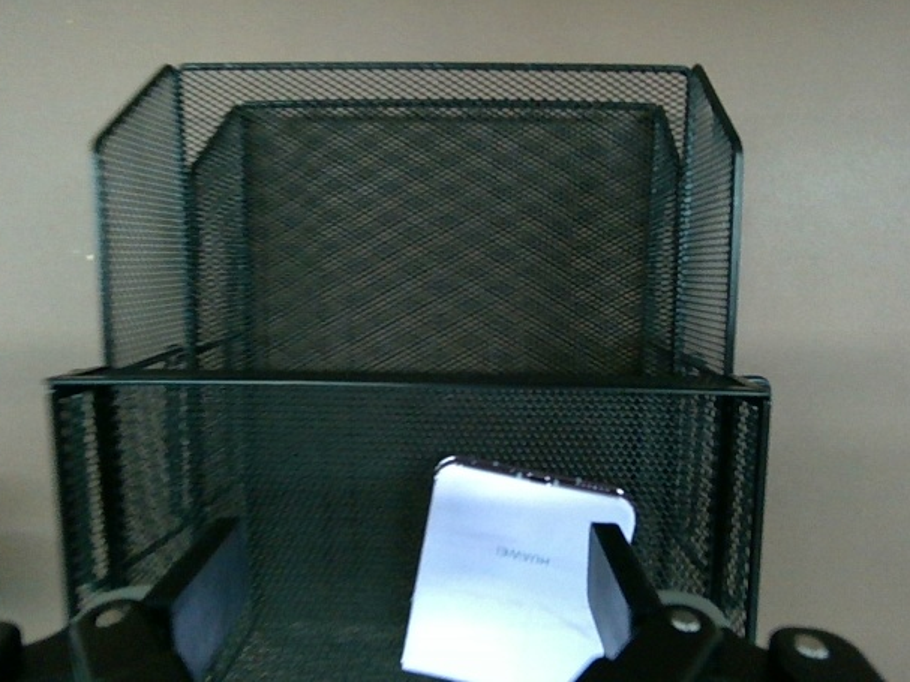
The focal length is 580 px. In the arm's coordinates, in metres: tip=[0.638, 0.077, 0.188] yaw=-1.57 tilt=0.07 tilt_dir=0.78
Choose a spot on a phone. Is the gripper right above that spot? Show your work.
Phone: pixel (498, 603)
Spot straight below the gripper: (436, 480)
Gap right in the picture ≈ 0.023 m
Gap up in the picture ≈ -0.047 m
Picture right, in the arm's axes = (cos(yaw), sin(yaw)) = (cos(-1.57), sin(-1.57)) = (0.001, -1.000)
Picture up, in the arm's axes = (-sin(yaw), cos(yaw)) = (1.000, 0.001)
Move = gap right · picture right + gap up · picture up = 0.023 · (0.001, -1.000) + (-0.047) · (1.000, 0.001) = (-0.047, -0.023) m
New position = tip + move = (0.638, 0.077) + (-0.047, -0.023) = (0.591, 0.054) m
Distance to move = √((-0.047)² + (-0.023)²) = 0.052 m
Lined up (within 0.02 m)? 0.052 ≥ 0.02, so no
